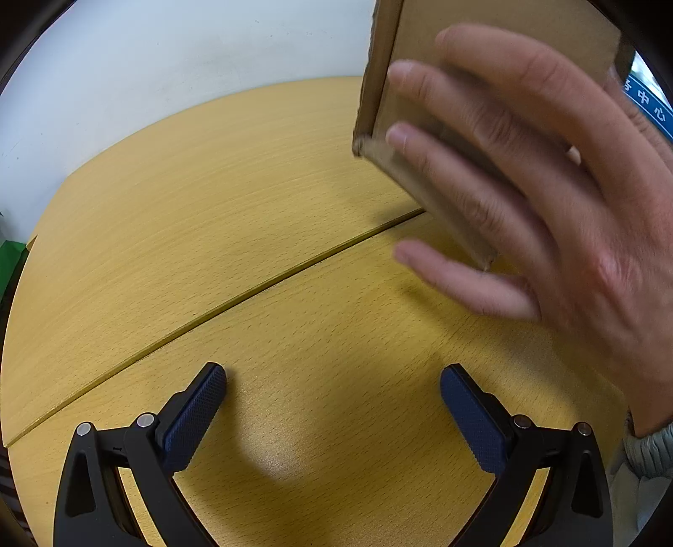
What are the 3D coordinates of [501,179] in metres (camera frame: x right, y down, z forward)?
(0.062, -0.041, 0.074)

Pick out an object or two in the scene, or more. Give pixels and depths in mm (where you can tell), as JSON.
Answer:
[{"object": "brown cardboard box", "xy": [462, 12]}, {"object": "white wall", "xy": [168, 63]}, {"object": "wooden table", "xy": [210, 202], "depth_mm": 215}]

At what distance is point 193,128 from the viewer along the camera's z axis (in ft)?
1.27

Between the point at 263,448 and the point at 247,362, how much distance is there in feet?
0.15

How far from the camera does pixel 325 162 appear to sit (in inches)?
9.79

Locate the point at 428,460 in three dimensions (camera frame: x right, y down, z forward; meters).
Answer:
(0.046, 0.081, 0.098)

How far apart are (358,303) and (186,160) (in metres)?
0.32

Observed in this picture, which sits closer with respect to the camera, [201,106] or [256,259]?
[256,259]

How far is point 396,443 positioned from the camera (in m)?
0.10

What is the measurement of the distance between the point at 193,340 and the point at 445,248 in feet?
0.59

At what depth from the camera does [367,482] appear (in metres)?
0.09

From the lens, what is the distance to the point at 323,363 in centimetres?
12.9

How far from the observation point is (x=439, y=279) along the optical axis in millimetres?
106

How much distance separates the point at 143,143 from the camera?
402 millimetres

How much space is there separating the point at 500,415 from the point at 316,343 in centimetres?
9.6

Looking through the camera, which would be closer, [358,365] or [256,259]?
[358,365]

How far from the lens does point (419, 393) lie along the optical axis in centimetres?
11.8

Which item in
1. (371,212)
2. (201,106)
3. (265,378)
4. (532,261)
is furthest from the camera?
(201,106)
